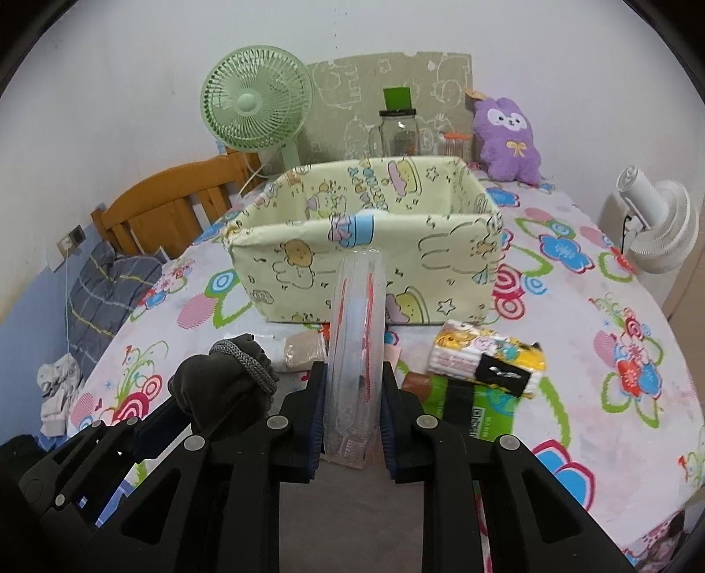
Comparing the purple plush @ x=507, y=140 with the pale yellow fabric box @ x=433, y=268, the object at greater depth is the purple plush.
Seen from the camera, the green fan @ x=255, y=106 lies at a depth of three hundred forty-nine millimetres.
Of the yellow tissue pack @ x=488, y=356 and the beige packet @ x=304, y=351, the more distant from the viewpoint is the beige packet.
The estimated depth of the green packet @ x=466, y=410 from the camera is one hundred thirty-five millimetres.
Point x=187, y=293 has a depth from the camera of three hundred fourteen millimetres.
